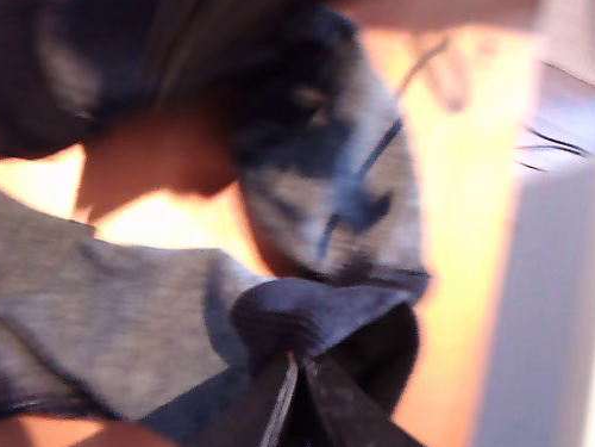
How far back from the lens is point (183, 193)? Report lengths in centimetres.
approx. 22.0 centimetres
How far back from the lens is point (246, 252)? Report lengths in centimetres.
approx. 22.8 centimetres
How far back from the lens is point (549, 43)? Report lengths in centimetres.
approx. 31.1 centimetres
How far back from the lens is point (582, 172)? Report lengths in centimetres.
approx. 31.2 centimetres
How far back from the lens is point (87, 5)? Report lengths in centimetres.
approx. 18.9 centimetres
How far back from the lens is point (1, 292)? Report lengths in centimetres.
approx. 17.8 centimetres
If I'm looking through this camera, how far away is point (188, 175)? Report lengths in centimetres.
approx. 22.1 centimetres
